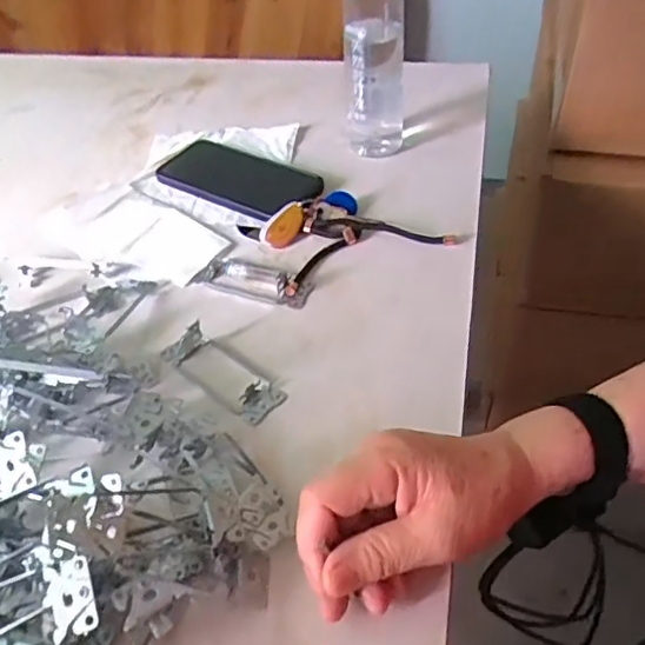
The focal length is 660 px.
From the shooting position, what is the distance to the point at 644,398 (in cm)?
37.5

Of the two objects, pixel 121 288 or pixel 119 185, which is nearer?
pixel 121 288

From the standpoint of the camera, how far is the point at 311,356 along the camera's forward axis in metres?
0.491

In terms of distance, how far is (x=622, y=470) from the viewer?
0.376 meters

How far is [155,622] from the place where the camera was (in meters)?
0.346

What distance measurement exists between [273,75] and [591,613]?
66.7cm

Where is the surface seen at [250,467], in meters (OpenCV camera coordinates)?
(-0.045, 0.091, 0.412)

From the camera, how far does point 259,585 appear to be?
368mm

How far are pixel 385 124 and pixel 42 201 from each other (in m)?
0.355

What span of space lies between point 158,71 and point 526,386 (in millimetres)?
669

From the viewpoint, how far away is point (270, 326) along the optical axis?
1.693ft

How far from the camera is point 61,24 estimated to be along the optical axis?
1.350m

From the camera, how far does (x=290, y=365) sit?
48.1cm

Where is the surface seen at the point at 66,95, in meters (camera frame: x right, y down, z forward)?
(-0.311, -0.275, 0.799)

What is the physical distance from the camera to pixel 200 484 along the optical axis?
0.402 meters

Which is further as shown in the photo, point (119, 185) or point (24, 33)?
point (24, 33)

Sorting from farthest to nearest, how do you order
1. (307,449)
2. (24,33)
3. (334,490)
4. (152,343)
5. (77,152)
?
(24,33)
(77,152)
(152,343)
(307,449)
(334,490)

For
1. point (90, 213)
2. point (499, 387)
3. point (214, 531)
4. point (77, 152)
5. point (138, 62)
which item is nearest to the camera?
point (214, 531)

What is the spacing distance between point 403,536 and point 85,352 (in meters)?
0.276

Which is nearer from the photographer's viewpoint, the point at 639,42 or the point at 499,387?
the point at 639,42

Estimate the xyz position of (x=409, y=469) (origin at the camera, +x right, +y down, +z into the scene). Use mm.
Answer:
(45, 76, 339)

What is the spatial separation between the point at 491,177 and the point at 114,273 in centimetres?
124.6

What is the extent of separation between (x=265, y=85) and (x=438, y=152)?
9.40 inches
